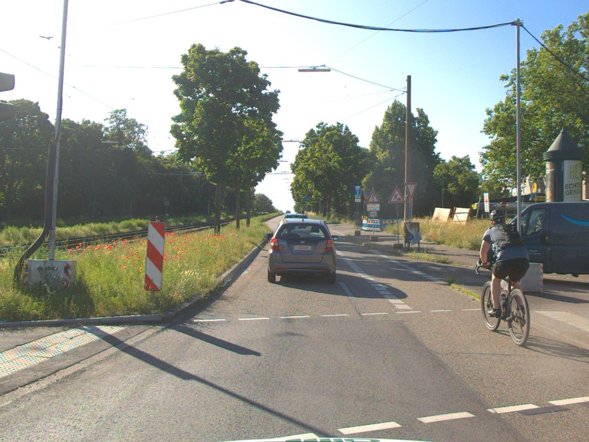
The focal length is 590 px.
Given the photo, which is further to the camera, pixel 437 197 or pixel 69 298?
pixel 437 197

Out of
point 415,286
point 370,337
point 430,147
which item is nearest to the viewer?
point 370,337

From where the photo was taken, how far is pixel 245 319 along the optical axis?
30.4 ft

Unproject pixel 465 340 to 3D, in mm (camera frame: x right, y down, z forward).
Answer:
(2302, 1531, 7969)

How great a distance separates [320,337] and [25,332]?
3.82m

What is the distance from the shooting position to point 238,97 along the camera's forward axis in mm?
26578

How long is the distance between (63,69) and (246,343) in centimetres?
572

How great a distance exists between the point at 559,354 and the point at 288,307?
15.5 ft

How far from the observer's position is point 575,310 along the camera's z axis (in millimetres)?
10966

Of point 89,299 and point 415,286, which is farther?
point 415,286

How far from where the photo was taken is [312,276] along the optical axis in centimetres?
1393

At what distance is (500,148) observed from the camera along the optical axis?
1899 inches

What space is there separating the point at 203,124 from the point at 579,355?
68.5ft

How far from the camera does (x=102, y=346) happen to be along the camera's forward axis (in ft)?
23.8

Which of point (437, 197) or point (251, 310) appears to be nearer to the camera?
point (251, 310)

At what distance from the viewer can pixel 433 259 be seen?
23.6 metres

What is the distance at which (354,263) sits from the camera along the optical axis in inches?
819

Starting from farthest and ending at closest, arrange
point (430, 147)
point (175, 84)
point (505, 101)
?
point (430, 147) > point (505, 101) > point (175, 84)

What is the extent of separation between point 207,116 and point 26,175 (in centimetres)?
3837

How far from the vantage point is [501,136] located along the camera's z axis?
46.5m

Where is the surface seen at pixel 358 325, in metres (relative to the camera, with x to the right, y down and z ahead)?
(0.96, 1.50, 8.96)

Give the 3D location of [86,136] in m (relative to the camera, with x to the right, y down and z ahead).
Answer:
(-25.82, -10.04, 74.12)

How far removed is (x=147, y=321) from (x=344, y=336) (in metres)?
2.88
